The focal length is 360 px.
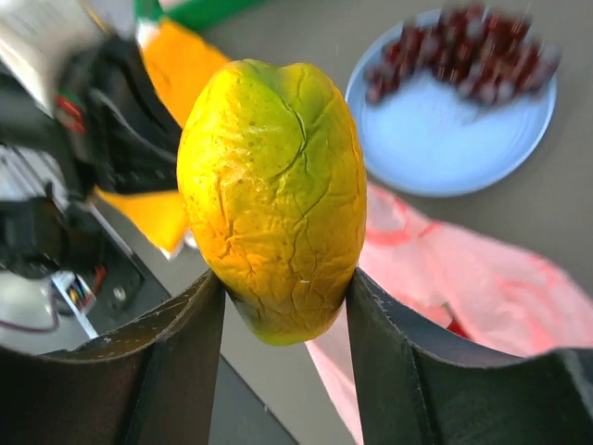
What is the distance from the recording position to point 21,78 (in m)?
0.165

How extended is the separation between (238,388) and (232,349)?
4.4 cm

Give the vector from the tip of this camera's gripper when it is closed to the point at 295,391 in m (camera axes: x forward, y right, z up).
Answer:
(0.244, 0.002, -0.160)

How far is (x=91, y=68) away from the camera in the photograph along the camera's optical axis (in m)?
0.181

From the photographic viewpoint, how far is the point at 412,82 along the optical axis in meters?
0.405

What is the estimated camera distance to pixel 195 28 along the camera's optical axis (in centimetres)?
52.6

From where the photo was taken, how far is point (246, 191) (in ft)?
0.326

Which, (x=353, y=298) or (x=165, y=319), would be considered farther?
(x=353, y=298)

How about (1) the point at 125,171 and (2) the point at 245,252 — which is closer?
(2) the point at 245,252

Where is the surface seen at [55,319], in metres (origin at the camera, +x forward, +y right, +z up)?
(0.529, -0.356, -0.138)

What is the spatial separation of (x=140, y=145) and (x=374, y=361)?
0.199 m

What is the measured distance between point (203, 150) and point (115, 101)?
122mm

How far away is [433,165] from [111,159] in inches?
11.91

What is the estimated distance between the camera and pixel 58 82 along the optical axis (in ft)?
0.575

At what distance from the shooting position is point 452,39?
1.133 ft

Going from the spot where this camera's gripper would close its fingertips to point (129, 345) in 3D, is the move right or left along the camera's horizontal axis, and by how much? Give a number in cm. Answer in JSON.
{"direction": "left", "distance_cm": 3.0}

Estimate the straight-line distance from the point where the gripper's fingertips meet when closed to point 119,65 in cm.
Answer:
14.9

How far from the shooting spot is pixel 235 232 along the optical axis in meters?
0.105

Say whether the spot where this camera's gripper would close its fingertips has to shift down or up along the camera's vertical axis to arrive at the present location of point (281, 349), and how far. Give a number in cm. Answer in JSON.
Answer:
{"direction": "down", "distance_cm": 11.8}

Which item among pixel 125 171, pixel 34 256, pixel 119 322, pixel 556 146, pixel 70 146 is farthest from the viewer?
pixel 119 322

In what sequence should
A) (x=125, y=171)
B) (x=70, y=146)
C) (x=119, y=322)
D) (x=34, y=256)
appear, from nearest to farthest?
1. (x=70, y=146)
2. (x=125, y=171)
3. (x=34, y=256)
4. (x=119, y=322)

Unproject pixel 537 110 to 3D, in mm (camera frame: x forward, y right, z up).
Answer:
(341, 229, 109)

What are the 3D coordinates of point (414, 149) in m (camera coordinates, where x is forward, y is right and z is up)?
(0.391, 0.128, 0.082)

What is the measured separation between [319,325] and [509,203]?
0.300 meters

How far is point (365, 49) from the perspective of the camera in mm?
439

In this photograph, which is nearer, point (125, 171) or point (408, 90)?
point (125, 171)

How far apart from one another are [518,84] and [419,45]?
102mm
